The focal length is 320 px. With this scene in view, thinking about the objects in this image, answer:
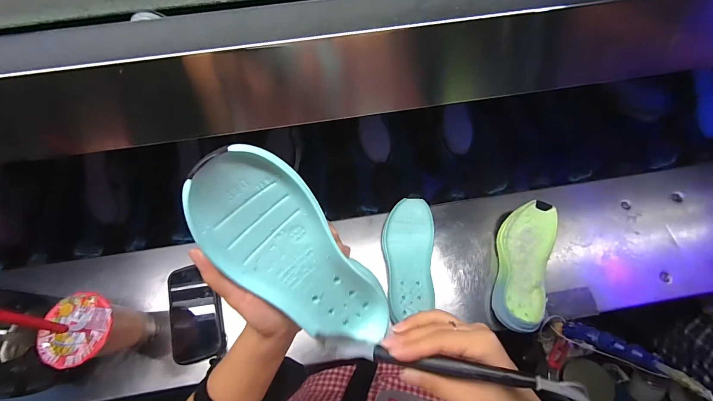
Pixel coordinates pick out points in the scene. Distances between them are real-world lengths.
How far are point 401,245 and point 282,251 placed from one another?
0.350m

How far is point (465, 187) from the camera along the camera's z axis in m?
0.720

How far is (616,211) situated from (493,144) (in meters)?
0.265

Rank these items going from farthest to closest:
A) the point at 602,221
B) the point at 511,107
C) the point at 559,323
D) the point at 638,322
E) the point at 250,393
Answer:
the point at 638,322 → the point at 511,107 → the point at 602,221 → the point at 559,323 → the point at 250,393

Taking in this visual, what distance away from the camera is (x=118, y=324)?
0.479 m

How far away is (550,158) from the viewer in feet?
2.324

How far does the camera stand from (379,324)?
0.309 metres

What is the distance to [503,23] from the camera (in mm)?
622

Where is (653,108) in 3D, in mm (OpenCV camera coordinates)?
(630, -195, 683)

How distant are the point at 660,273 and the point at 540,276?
0.813 ft

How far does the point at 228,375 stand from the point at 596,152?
0.806 meters

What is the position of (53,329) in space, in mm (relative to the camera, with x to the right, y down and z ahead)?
(-388, 165, 412)

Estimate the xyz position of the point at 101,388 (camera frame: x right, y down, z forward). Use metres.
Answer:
(-0.403, 0.297, 0.509)

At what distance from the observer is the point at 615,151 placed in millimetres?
706

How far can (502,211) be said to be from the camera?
0.646 meters

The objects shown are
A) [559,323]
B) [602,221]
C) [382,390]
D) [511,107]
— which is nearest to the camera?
[382,390]

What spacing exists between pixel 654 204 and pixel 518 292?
1.196ft

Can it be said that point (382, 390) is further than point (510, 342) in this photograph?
No

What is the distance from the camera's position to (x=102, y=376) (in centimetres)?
51.7

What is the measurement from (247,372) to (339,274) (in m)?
0.122

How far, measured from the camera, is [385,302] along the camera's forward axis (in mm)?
301

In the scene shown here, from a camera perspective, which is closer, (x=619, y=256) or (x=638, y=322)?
(x=619, y=256)

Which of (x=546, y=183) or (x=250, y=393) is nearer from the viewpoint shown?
(x=250, y=393)
